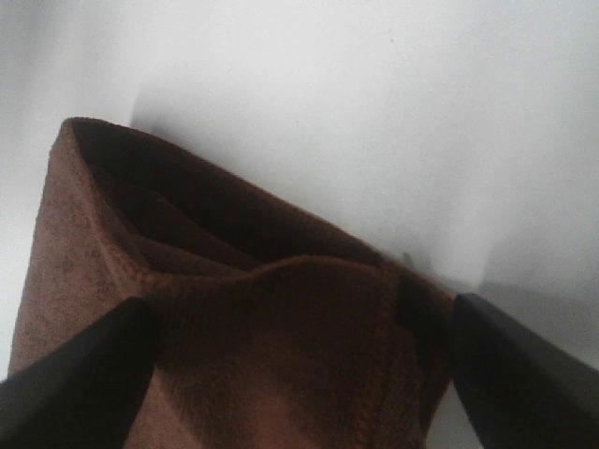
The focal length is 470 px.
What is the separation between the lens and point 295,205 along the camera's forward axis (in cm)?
14.8

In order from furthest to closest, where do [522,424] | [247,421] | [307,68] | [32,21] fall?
[32,21] → [307,68] → [247,421] → [522,424]

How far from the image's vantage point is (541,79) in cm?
11.7

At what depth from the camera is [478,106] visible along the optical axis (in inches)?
4.87

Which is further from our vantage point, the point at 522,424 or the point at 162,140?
the point at 162,140

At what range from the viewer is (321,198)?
0.147 m

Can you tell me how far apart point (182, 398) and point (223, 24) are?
11.5cm

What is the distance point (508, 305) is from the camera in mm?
126

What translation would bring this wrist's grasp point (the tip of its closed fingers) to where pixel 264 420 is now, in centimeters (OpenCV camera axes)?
(-0.9, 2.1, -0.4)

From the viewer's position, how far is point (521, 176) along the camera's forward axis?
0.399 ft

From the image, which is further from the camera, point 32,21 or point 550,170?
point 32,21

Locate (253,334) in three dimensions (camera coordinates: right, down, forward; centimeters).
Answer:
(-1.2, 3.1, 11.7)

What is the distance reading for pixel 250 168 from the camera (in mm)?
156

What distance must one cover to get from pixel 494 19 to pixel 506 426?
96 mm

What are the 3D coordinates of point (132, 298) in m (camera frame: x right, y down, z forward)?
(-0.040, 0.022, 0.114)

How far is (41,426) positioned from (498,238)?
0.361ft

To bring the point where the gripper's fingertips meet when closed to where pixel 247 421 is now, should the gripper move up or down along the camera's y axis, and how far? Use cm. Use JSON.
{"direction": "down", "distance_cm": 2.2}

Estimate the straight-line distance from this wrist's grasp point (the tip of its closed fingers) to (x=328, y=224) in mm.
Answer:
35

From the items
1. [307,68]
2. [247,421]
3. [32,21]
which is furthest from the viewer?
[32,21]

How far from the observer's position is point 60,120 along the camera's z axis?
0.195 m

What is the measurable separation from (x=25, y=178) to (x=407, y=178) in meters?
0.169

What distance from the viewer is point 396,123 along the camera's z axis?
13.4cm

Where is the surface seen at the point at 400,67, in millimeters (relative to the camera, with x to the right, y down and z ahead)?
(28, -39, 132)

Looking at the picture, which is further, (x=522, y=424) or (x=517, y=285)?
(x=517, y=285)

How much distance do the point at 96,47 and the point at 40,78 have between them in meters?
0.034

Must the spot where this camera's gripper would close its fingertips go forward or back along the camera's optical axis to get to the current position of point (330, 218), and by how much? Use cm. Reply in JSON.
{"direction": "forward", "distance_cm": 2.5}

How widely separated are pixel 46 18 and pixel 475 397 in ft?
0.680
